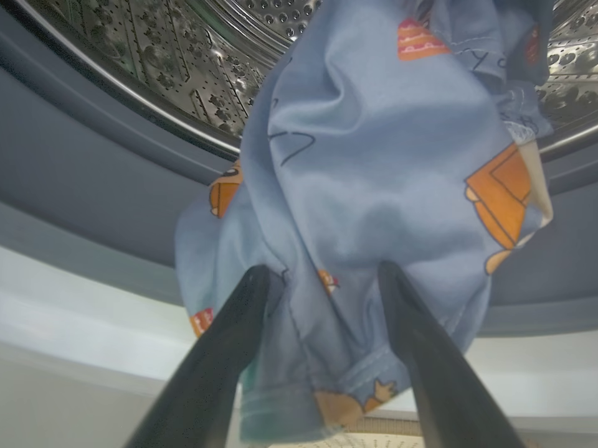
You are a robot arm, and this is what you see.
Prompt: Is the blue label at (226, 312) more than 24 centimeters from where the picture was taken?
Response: blue label not found

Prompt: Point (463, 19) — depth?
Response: roughly 9.2 centimeters

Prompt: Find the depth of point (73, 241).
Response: roughly 11.3 centimeters

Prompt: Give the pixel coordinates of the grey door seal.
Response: (45, 156)

